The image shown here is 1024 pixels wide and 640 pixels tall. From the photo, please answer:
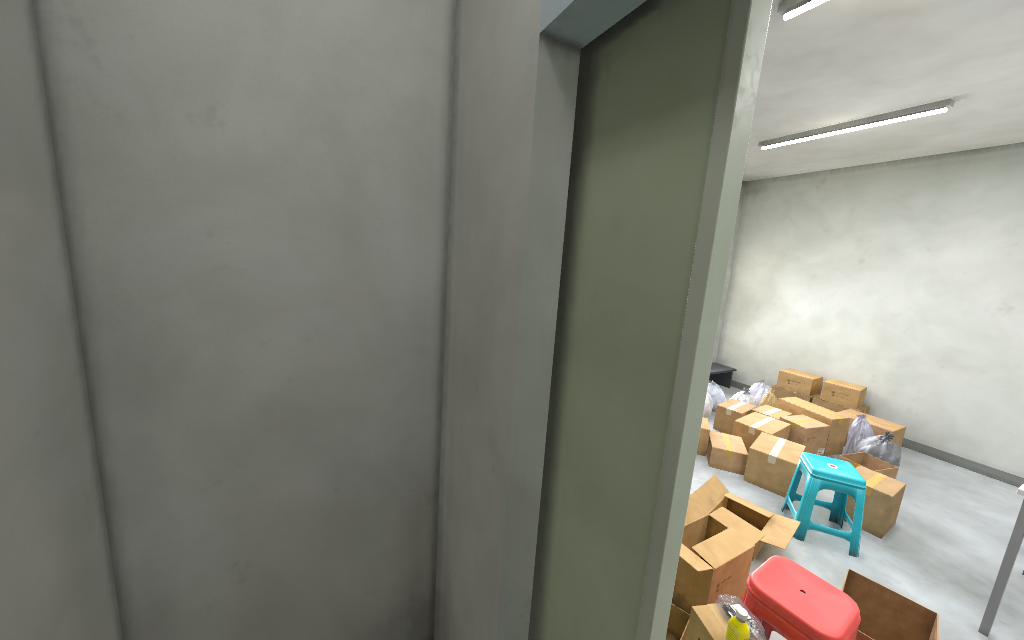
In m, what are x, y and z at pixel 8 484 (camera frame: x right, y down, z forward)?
(-0.944, 0.308, 0.692)

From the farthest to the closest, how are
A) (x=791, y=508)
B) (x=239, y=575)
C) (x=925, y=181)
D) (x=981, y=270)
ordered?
(x=925, y=181) > (x=981, y=270) > (x=791, y=508) > (x=239, y=575)

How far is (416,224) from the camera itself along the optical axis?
1.214 m

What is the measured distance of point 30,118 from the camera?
765mm

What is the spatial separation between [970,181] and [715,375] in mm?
3072

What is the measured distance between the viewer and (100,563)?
0.965m

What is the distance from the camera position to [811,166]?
4.090 m

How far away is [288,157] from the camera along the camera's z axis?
102.6 cm

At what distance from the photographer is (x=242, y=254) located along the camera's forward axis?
40.15 inches

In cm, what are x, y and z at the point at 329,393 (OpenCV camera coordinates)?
(-58.9, 23.7, 119.0)

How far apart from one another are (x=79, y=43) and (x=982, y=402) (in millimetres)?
5774

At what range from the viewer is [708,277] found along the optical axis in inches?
22.30

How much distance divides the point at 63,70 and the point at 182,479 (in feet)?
3.398

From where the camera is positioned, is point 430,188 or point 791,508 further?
point 791,508

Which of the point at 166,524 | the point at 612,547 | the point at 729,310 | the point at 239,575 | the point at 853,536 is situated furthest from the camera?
the point at 729,310

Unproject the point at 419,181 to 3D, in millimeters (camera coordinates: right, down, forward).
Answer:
(-299, -448, 1194)

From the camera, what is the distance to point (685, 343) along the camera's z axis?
1.973 ft

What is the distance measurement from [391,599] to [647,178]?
1702 mm

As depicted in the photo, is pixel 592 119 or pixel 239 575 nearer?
pixel 592 119

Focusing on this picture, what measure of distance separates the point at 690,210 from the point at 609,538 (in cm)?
66.9

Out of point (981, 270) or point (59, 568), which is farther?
point (981, 270)

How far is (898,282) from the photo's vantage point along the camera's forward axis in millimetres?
3681

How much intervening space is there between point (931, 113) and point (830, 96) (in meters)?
0.691
